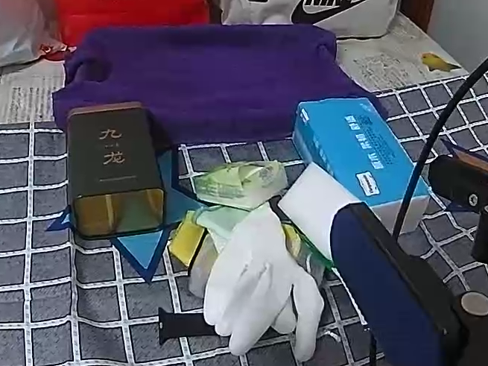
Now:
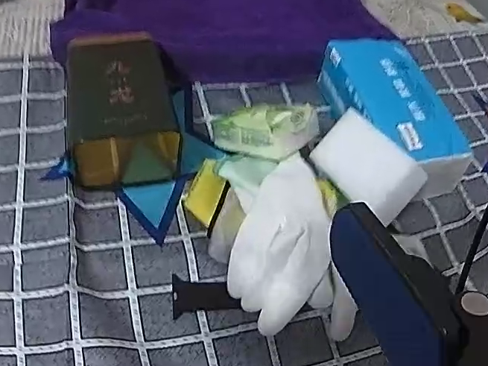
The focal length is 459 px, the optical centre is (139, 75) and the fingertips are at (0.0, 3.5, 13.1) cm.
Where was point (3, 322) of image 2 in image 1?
[15, 348]
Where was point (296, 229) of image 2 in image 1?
[259, 267]
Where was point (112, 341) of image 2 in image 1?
[107, 362]
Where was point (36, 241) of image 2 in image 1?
[43, 281]
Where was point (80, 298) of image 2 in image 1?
[80, 327]
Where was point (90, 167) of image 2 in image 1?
[88, 219]
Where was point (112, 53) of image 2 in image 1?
[106, 120]
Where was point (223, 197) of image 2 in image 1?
[201, 242]
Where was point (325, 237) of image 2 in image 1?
[285, 273]
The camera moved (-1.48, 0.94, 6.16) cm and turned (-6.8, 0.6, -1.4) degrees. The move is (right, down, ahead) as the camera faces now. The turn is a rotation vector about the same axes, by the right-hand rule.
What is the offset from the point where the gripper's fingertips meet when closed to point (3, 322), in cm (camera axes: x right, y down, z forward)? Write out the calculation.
Match in image 1: (15, 348)
Lens distortion: too large to triangulate
Depth by eye ≈ 26.1 cm
Right of the camera ≈ -9.0 cm
Down from the camera ≈ 16.2 cm
Offset = (right, down, depth) − fingertips = (-9.0, 16.2, 26.1) − (0.0, 3.5, 13.1) = (-9.0, 12.7, 13.0) cm
Is that point where the fingertips would close? no
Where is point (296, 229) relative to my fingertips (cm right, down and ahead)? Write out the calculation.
Match in image 1: (259, 267)
Lens distortion: large, but it has little effect on this depth
Without the rotation = (259, 267) rotated by (6.8, -0.6, 1.4) degrees = (245, 208)
Shift in x = 245 − 296 = -51 px
Pixels from centre = 245 − 139 = 106 px
Depth = (focal length × move right − pixels from centre × move ahead) ÷ shift = (459 × (-1.48) − 106 × 6.16) ÷ (-51) = (-679.32 − 652.96) ÷ (-51) = -1332.28 ÷ (-51) = 26.1 cm
Right of the camera ≈ 9.7 cm
Down from the camera ≈ 9.5 cm
Offset = (right, down, depth) − fingertips = (9.7, 9.5, 26.1) − (0.0, 3.5, 13.1) = (9.7, 6.0, 13.0) cm
Is that point where the fingertips would close? no
